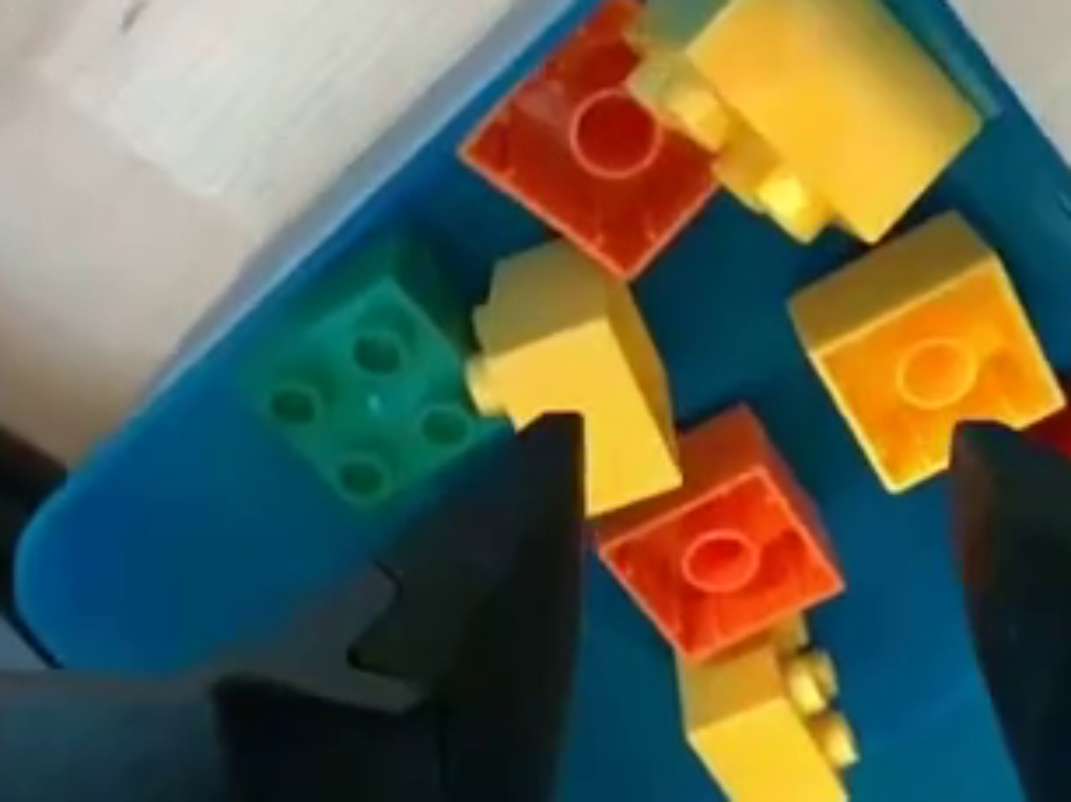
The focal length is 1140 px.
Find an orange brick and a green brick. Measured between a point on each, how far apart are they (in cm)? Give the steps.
Orange brick: at (715, 548), depth ≈ 19.3 cm
Green brick: at (358, 369), depth ≈ 16.9 cm
Difference in the image plane ≈ 6.4 cm
Depth difference = 19.3 − 16.9 = 2.4 cm
Straight-line distance = √(difference in the image plane² + depth difference²) = √(6.4² + 2.4²) = 6.8 cm
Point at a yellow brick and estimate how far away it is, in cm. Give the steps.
Pixel: (568, 351)
Edge pixels: (523, 252), (608, 508)
Size in the image = √((608 − 523)² + (508 − 252)²) = 270 px
Physical size ≈ 4.1 cm
Depth = focal length × physical size ÷ size in the image = 1140 × 4.1 ÷ 270 = 17.3 cm
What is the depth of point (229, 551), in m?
0.160
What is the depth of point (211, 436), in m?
0.167
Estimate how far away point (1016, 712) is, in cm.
8.9
